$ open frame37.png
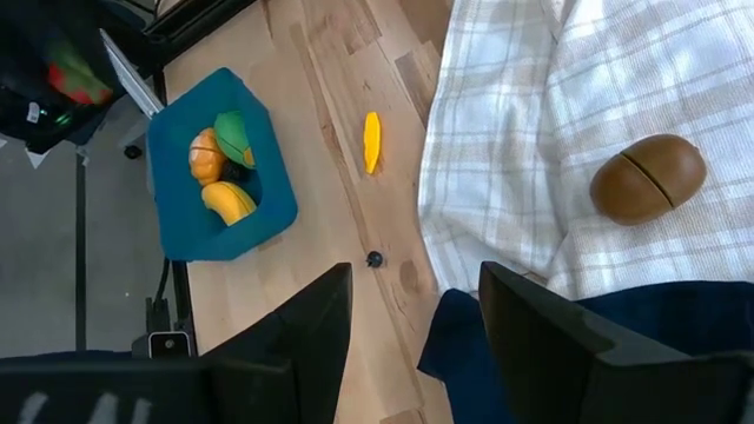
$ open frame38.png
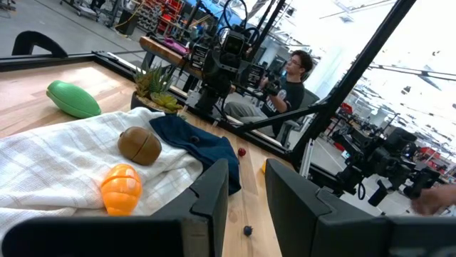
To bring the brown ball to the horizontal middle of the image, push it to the right.
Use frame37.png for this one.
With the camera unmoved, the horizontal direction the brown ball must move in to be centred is left.
